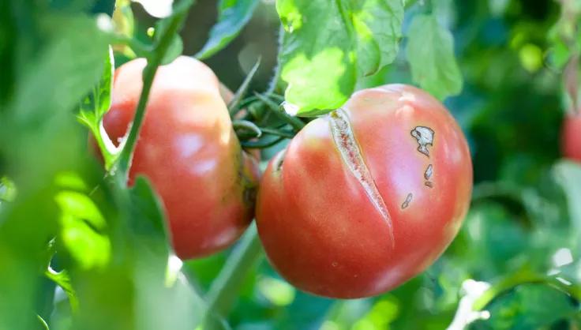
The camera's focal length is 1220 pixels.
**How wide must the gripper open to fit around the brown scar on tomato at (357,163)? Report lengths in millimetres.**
6 mm

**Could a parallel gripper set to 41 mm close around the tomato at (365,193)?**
no

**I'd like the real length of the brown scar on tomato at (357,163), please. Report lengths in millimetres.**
52 mm

